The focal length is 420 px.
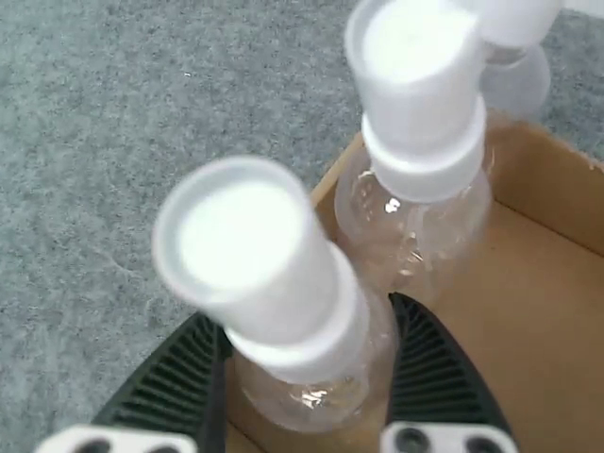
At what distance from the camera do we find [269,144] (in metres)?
0.281

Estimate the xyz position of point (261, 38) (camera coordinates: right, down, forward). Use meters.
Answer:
(-0.036, -0.139, 0.314)

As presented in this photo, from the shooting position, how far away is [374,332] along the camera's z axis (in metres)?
0.108

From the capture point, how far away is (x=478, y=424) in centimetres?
8.1

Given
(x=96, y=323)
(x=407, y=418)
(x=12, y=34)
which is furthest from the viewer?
(x=12, y=34)

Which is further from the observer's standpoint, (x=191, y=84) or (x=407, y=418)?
(x=191, y=84)

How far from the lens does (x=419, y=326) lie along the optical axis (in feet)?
0.369

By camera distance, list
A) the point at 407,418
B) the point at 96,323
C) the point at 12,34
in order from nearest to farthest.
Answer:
1. the point at 407,418
2. the point at 96,323
3. the point at 12,34

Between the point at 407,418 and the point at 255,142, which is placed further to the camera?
the point at 255,142

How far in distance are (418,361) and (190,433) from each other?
52 millimetres

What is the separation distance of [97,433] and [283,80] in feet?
0.863

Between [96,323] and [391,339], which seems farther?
[96,323]

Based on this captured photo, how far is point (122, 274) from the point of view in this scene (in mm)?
253

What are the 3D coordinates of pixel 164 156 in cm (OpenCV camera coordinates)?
(-9.8, -4.8, 28.6)

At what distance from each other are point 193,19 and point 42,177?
16.0cm

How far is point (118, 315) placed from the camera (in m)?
0.242

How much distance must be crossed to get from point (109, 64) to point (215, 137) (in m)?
0.111

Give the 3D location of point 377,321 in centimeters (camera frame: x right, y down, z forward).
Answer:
(1.7, 2.4, 10.9)

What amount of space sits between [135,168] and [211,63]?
9.6 cm

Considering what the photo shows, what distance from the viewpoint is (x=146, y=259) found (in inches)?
10.10

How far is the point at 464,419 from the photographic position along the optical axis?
0.274ft

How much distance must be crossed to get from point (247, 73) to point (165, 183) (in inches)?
3.93

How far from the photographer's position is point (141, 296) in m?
0.246
